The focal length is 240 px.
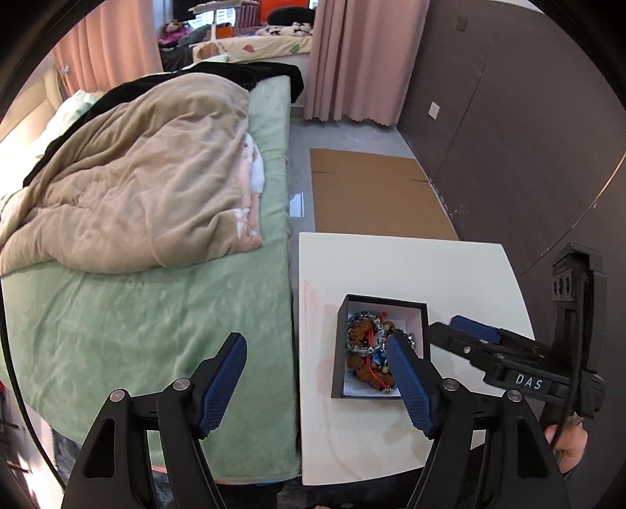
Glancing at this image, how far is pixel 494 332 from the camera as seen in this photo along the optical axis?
18.7 cm

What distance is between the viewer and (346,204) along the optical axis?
1.06 m

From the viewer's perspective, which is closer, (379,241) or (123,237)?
(123,237)

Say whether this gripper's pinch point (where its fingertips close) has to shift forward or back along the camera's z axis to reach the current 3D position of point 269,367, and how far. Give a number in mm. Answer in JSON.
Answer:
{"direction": "forward", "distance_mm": 151}

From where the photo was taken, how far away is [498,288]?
0.36 meters

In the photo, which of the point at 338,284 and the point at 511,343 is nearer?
the point at 511,343

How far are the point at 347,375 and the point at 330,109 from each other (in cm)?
164.3

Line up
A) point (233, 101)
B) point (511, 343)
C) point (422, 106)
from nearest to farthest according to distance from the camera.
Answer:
point (511, 343) → point (233, 101) → point (422, 106)

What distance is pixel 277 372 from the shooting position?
280mm

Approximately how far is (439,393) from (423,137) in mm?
1564

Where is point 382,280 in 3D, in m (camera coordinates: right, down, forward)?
(0.102, 0.012, 0.354)

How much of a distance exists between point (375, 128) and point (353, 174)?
68.1 centimetres

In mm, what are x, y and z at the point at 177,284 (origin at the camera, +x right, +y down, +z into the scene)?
(-205, 18, 318)

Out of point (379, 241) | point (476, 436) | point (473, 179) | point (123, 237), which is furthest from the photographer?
point (473, 179)

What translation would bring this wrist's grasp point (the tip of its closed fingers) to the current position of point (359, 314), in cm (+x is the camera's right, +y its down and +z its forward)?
(5.8, 2.0, 17.5)

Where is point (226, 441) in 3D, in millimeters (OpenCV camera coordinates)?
(-106, 202, 223)

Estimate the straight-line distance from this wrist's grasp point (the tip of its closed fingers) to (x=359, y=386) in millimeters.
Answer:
185

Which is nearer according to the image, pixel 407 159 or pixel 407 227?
pixel 407 227

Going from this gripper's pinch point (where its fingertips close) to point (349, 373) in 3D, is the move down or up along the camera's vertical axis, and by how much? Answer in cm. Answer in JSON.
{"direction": "down", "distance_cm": 9.0}

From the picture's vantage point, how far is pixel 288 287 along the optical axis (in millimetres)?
345

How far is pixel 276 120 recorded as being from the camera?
61.5cm

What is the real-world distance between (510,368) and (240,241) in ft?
1.16

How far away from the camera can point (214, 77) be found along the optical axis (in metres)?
0.45

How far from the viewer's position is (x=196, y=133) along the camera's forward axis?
0.40m

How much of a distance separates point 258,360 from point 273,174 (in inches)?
14.65

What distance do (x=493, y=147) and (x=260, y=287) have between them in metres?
1.03

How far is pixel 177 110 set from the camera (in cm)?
39.7
